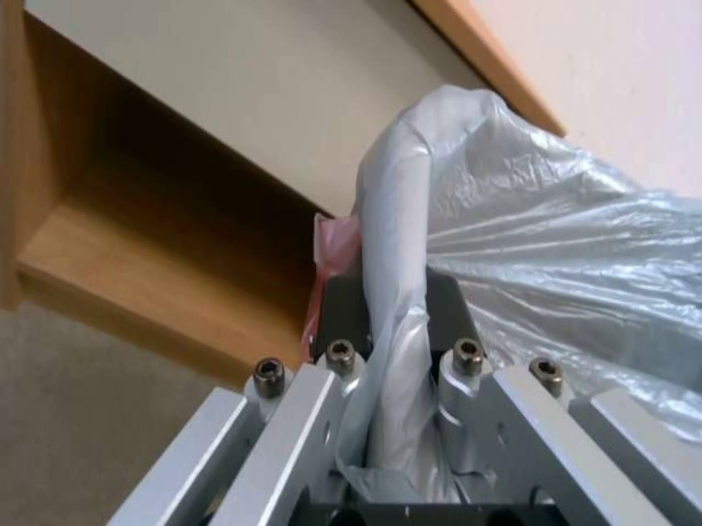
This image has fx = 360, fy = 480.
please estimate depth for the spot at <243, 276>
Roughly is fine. 52 centimeters.
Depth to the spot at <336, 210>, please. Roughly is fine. 32 centimeters.
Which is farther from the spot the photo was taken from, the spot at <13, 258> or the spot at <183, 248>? The spot at <183, 248>.
